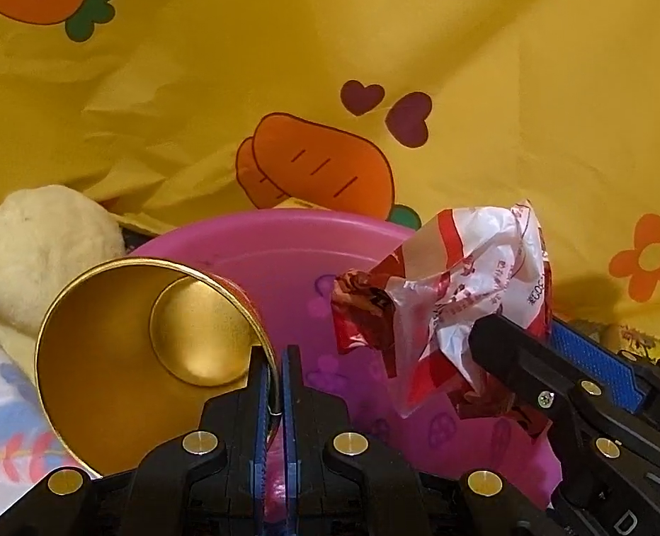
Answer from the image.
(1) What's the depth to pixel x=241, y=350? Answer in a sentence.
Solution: The depth of pixel x=241, y=350 is 15.1 cm.
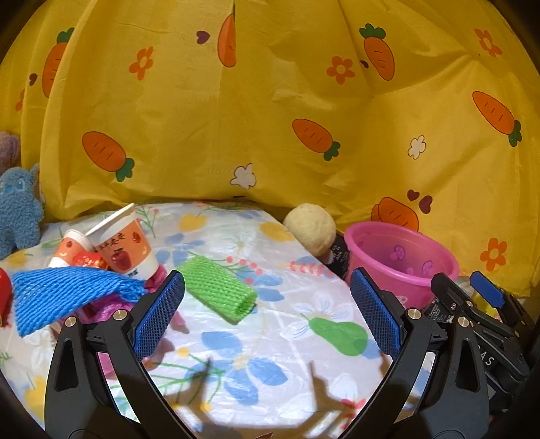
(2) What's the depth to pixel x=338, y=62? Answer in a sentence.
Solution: The depth of pixel x=338, y=62 is 41.6 cm.
